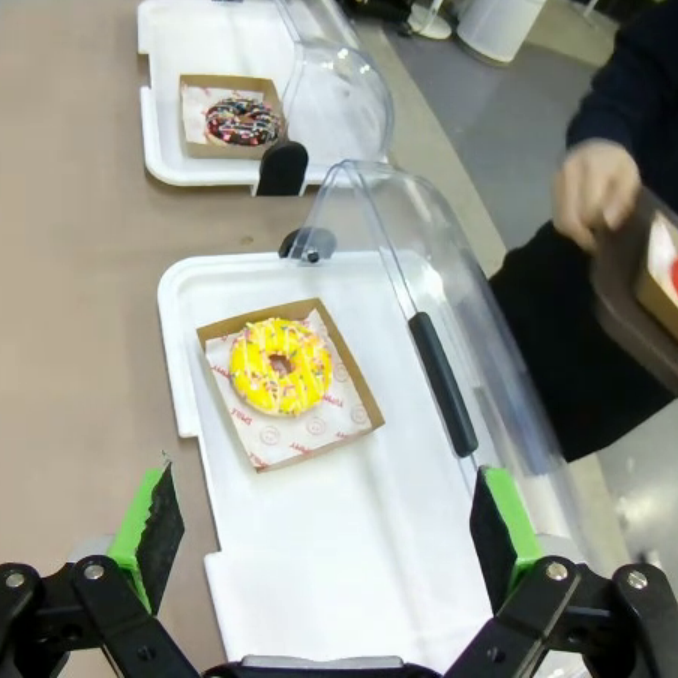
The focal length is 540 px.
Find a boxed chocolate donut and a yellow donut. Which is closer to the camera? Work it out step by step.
Boxed chocolate donut: pixel (231, 114), depth ≈ 62.8 cm
Yellow donut: pixel (272, 344), depth ≈ 48.9 cm
Depths: 48.9 < 62.8
Answer: yellow donut
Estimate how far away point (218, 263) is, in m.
0.526
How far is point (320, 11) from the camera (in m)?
0.532
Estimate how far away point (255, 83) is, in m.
0.694
